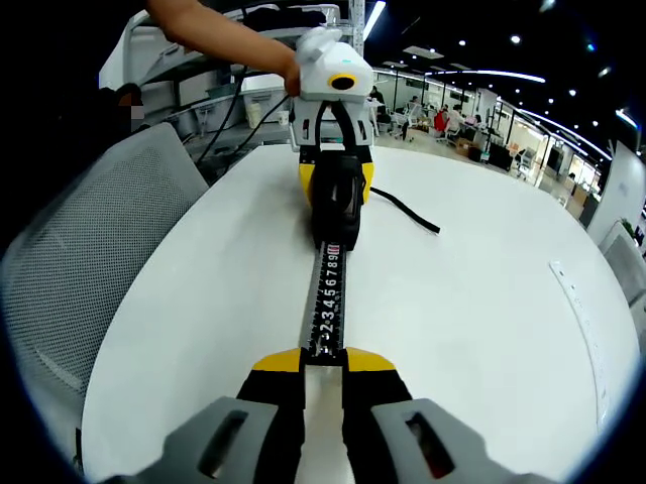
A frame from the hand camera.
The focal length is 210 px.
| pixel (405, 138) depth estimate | 370.5 cm |
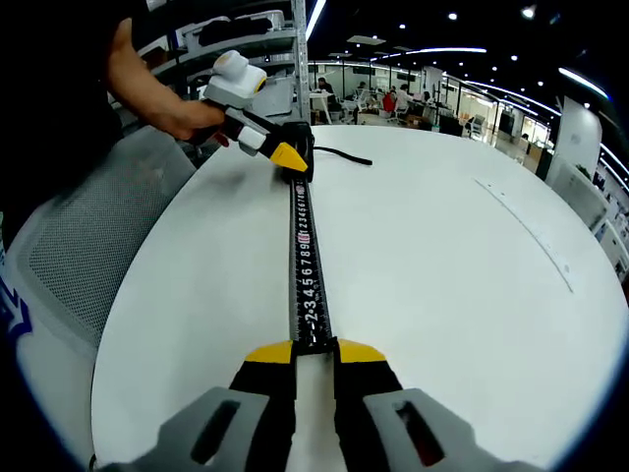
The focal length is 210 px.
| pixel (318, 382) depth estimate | 10.8 cm |
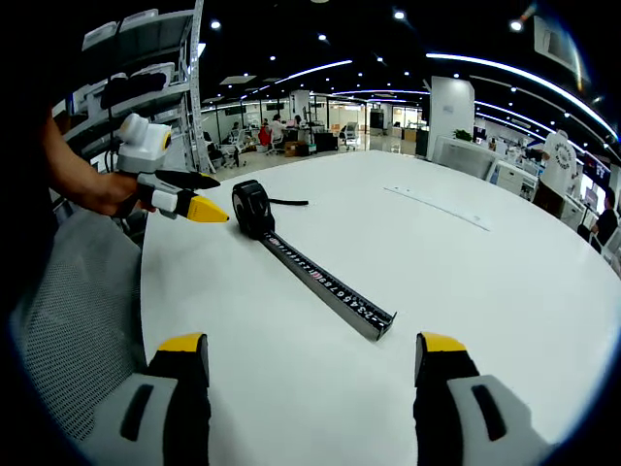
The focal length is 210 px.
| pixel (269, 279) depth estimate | 24.9 cm |
